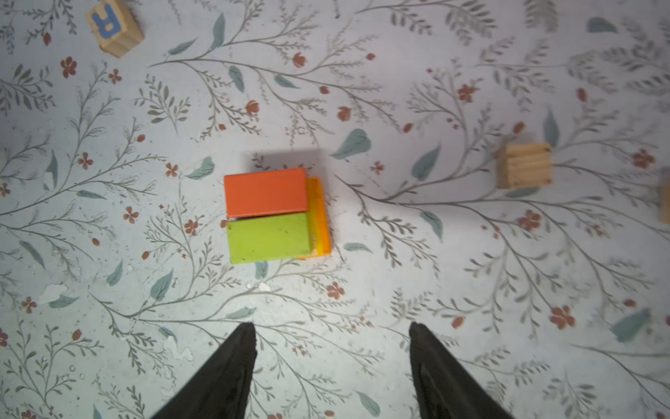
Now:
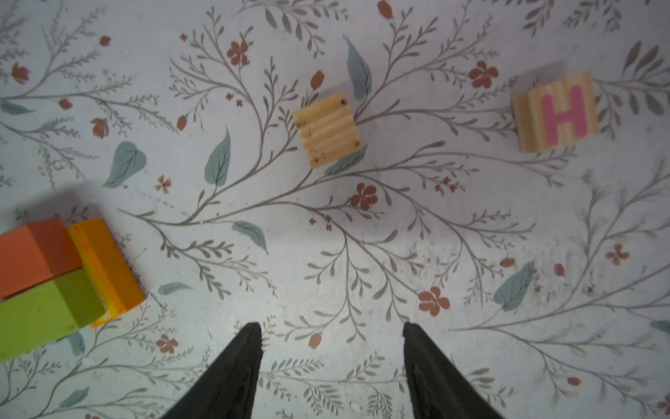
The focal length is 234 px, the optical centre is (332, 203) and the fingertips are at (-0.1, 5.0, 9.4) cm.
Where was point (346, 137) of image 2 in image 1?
[542, 174]
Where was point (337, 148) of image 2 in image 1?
[532, 180]
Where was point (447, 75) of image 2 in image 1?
[615, 151]
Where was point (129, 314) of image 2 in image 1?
[317, 257]
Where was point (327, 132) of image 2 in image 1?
[529, 167]
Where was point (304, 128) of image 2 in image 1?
[513, 159]
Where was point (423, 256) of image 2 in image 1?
[563, 278]
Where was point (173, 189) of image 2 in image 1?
[383, 173]
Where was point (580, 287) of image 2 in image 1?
out of view
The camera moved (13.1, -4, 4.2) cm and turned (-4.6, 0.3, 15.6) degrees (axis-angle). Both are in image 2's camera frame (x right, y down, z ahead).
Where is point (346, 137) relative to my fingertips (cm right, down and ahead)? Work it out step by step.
Same point in image 1: (542, 174)
Lens distortion: small
Without the rotation = (542, 174) rotated by (4.6, -0.3, -15.6) degrees = (526, 98)
Disparity in x = 526 − 346 = 180 px
Pixels from centre = 526 − 332 = 194 px
Depth = (focal length × move right − pixels from centre × move ahead) / disparity = (234 × 13.1 − 194 × 4.2) / 180 = (3065.4 − 814.8) / 180 = 2250.6 / 180 = 12.5 cm
Right of the camera ≈ 0.7 cm
Down from the camera ≈ -3.3 cm
From the fingertips = (right, down, depth) − fingertips = (0.7, -3.3, 12.5) − (-0.1, 5.0, 9.4) = (0.8, -8.3, 3.1) cm
Is that point where the fingertips would close? no
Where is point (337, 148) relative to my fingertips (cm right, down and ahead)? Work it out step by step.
Same point in image 1: (532, 180)
Lens distortion: small
Without the rotation = (532, 180) rotated by (4.6, -0.3, -15.6) degrees = (518, 107)
Disparity in x = 518 − 337 = 181 px
Pixels from centre = 518 − 332 = 186 px
Depth = (focal length × move right − pixels from centre × move ahead) / disparity = (234 × 13.1 − 186 × 4.2) / 181 = (3065.4 − 781.2) / 181 = 2284.2 / 181 = 12.6 cm
Right of the camera ≈ 0.2 cm
Down from the camera ≈ -2.8 cm
From the fingertips = (right, down, depth) − fingertips = (0.2, -2.8, 12.6) − (-0.1, 5.0, 9.4) = (0.3, -7.8, 3.2) cm
Is that point where the fingertips would close? no
